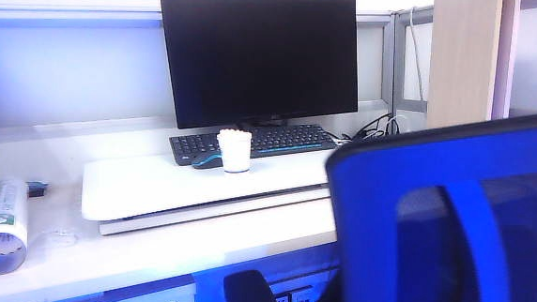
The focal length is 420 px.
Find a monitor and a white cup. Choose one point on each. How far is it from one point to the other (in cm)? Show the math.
Monitor: at (259, 55), depth ≈ 115.0 cm
White cup: at (236, 150), depth ≈ 95.9 cm
Difference in the image plane ≈ 27.5 cm
Depth difference = 115.0 - 95.9 = 19.1 cm
Total distance = sqrt(difference in the image plane^2 + depth difference^2) = sqrt(27.5^2 + 19.1^2) = 33.5 cm
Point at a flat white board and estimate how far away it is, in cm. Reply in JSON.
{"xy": [180, 188], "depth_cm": 88.6}
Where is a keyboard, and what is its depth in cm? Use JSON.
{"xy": [274, 139], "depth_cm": 118.3}
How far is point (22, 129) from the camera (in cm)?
108.3
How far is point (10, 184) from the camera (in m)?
0.95
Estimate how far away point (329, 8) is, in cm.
120.0
